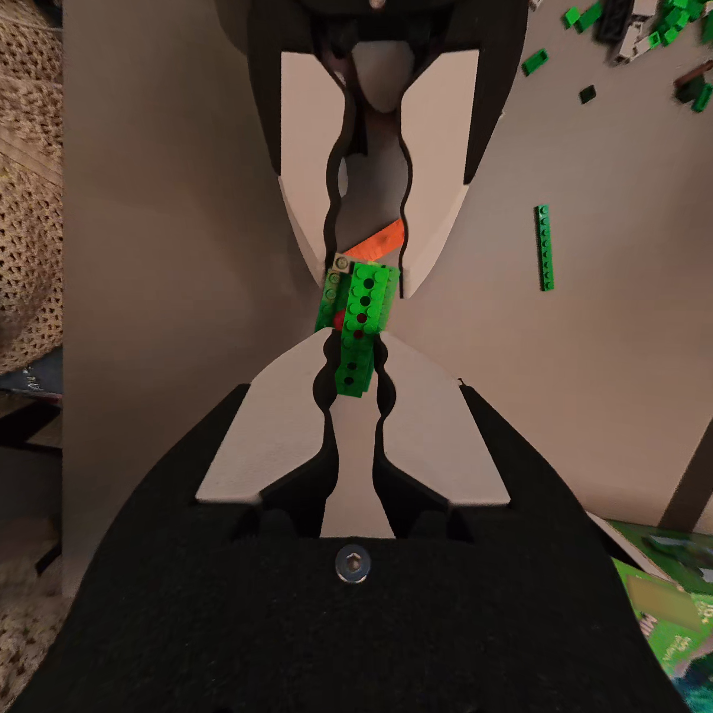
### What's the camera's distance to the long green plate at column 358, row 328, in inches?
around 5.6 in

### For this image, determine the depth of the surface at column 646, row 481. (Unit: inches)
around 11.9 in

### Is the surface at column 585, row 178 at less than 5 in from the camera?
no

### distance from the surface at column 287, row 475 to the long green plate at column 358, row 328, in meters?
around 0.087 m

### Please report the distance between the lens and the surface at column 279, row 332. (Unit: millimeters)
around 225 mm

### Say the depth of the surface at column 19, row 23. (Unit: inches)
around 8.2 in

